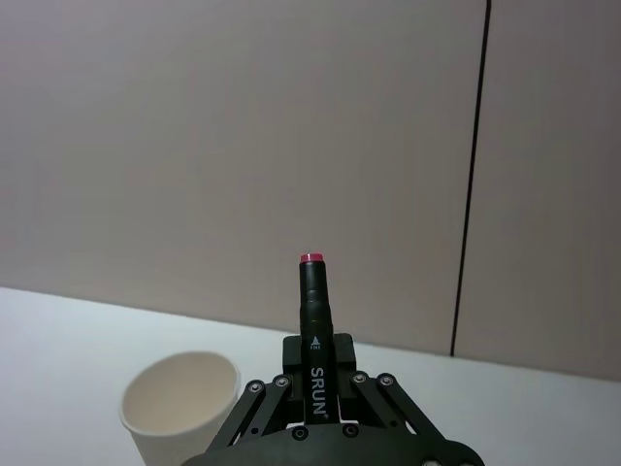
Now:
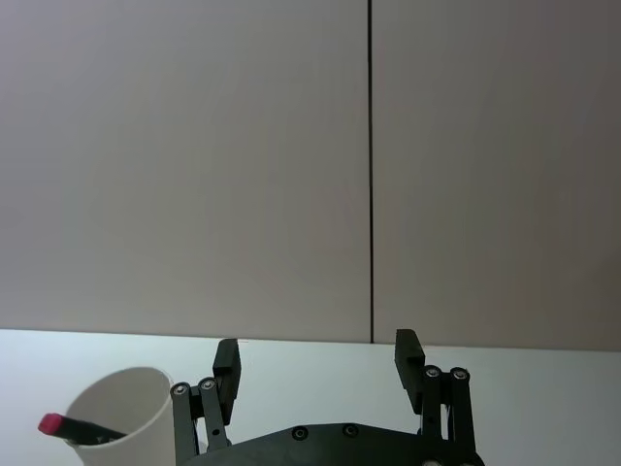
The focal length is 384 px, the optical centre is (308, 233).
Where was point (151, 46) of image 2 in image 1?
out of view
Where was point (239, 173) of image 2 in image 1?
[280, 86]
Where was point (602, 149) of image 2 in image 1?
out of view
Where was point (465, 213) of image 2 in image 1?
[545, 139]
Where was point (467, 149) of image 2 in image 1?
[559, 57]
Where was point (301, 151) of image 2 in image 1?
[354, 60]
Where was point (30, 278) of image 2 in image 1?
[60, 203]
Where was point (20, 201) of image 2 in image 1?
[49, 117]
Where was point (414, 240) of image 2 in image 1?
[479, 172]
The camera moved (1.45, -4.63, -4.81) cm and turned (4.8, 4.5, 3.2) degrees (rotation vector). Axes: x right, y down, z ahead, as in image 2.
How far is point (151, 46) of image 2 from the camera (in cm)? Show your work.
Match in image 1: out of view, so can't triangulate
Depth ≈ 41.8 cm
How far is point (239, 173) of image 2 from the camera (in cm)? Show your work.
Match in image 1: (280, 86)
Lens distortion: small
Without the rotation = (280, 86) rotated by (-4.8, -4.5, -3.2) degrees = (243, 123)
Parallax in y = 123 − 173 = -50 px
Pixels from centre = 123 − 233 = -110 px
Depth = (focal length × move down − pixels from centre × move ahead) / parallax = (384 × (-4.63) − (-110) × (-4.81)) / (-50) = (-1777.92 − 529.1) / (-50) = -2307.02 / (-50) = 46.1 cm
